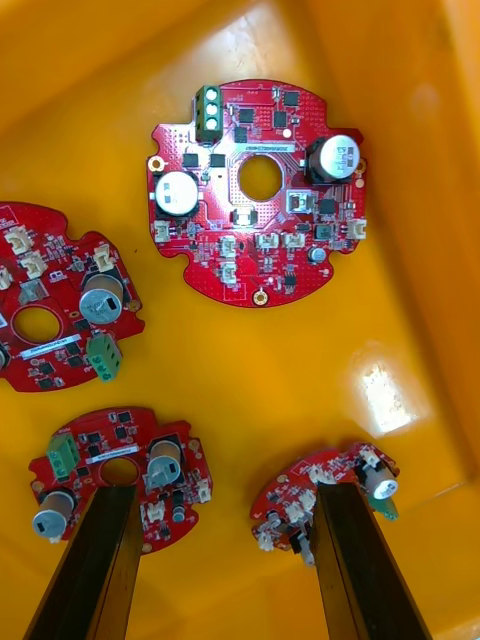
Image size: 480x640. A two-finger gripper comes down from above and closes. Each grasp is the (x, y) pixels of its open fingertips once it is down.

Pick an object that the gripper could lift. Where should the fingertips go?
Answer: [[128, 197], [224, 196]]

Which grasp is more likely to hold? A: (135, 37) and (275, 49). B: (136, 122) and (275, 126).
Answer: B

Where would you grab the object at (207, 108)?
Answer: [[165, 118], [248, 116]]

